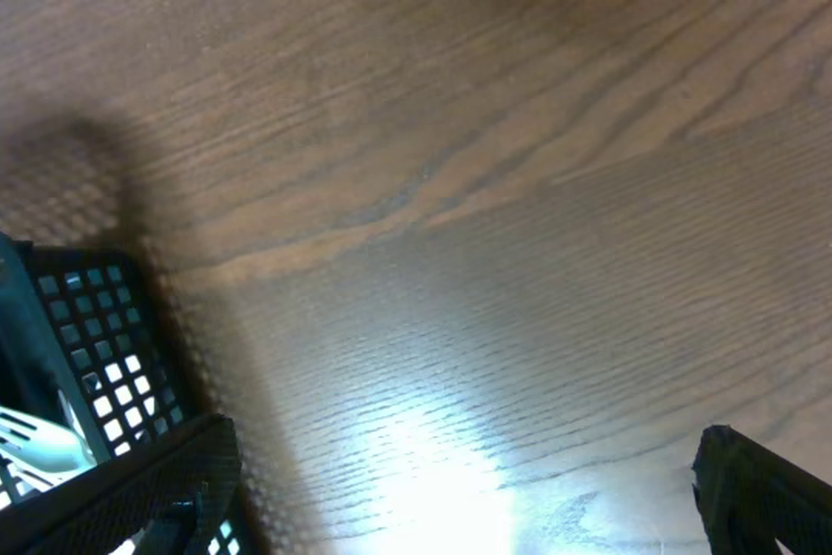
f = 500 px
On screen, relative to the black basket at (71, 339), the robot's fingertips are lower.
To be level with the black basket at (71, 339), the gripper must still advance 12.0 centimeters.
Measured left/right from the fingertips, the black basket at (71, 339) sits 17.9 centimeters to the left.
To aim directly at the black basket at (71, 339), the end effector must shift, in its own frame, down.
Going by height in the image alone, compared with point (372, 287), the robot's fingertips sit lower.
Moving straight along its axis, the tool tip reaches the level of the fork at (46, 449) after 14.4 centimeters.
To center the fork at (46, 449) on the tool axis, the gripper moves 24.0 centimeters to the left and 13.8 centimeters down.
